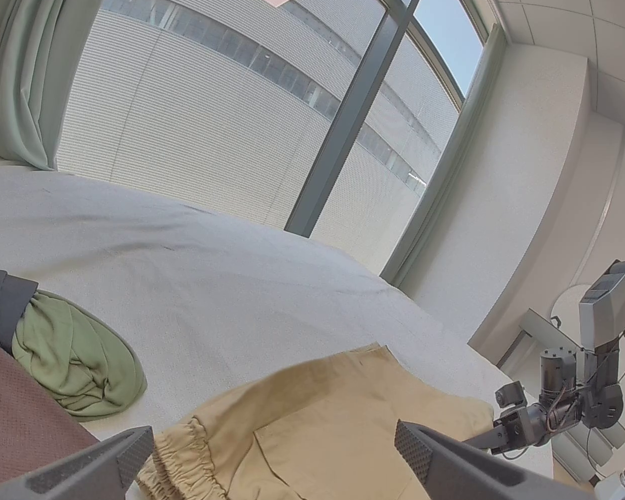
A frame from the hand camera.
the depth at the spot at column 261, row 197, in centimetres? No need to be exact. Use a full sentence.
The spot at column 261, row 197 has a depth from the camera of 143 cm.
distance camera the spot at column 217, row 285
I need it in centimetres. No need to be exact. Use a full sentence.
The depth of the spot at column 217, row 285 is 45 cm.
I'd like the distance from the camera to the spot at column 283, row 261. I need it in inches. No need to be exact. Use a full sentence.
The spot at column 283, row 261 is at a depth of 32 in.
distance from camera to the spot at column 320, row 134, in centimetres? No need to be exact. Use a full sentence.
The spot at column 320, row 134 lies at roughly 150 cm from the camera.
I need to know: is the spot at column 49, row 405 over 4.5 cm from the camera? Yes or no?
Yes.
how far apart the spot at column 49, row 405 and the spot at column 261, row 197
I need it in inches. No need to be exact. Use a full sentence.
Taking depth into account, the spot at column 49, row 405 and the spot at column 261, row 197 are 55 in apart.
